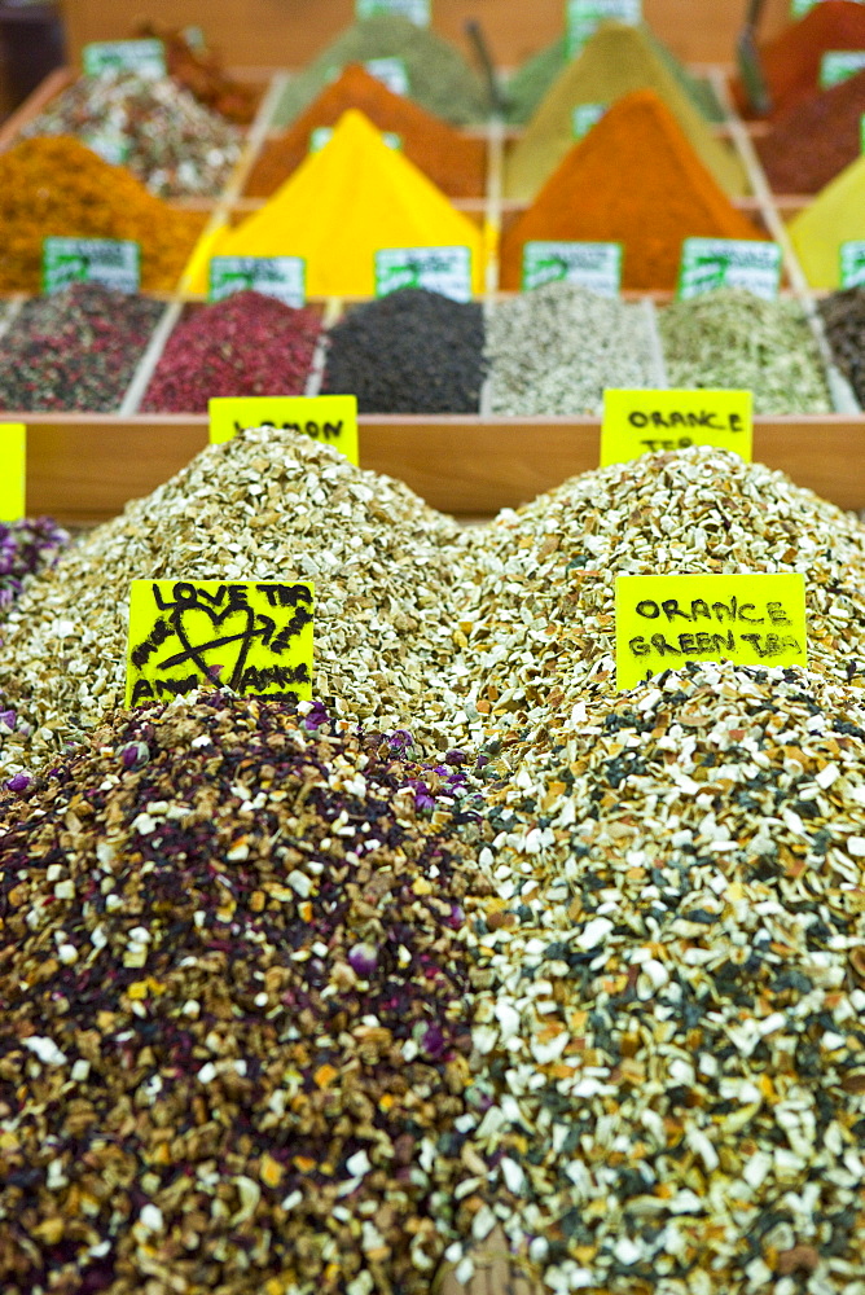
Measure how far the "love tea" label at (219,639) and the spot at pixel (31,35) are from each other. 1.15 m
Measure how far the red spice pile at (628,197) and the yellow price label at (707,622) are from each other. 0.65 m
Measure how far the small green and white tag at (729,267) and the yellow turmeric powder mound at (347,215) are from each other. 0.34 m
Measure how far the spot at pixel (657,935) and the spot at pixel (259,496) are from each other. 0.41 m
Which of the "love tea" label at (219,639) and the red spice pile at (628,197) is at the front, depth-wise? The "love tea" label
does the yellow turmeric powder mound at (347,215) exceed 0.82 m in distance from the camera
(yes/no) Yes
Estimate depth: the spot at pixel (31,35). 2.01 m
Depth estimate for the small green and white tag at (729,267), please. 1.59 m
